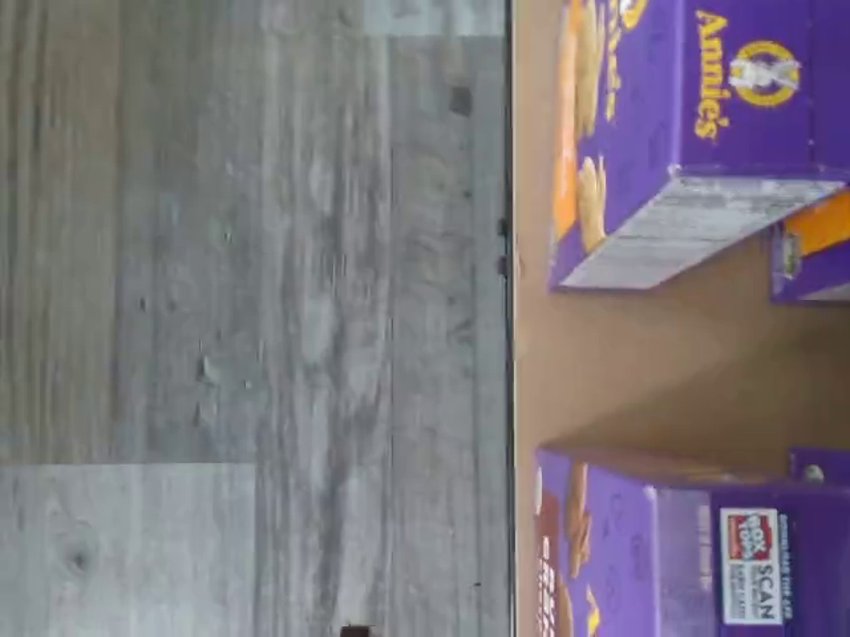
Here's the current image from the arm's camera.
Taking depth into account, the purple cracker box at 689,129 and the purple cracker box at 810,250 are 0.183 metres apart.
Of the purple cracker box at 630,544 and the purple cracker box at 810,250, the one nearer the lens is the purple cracker box at 630,544.
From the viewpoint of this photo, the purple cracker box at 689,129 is 0.191 metres away.
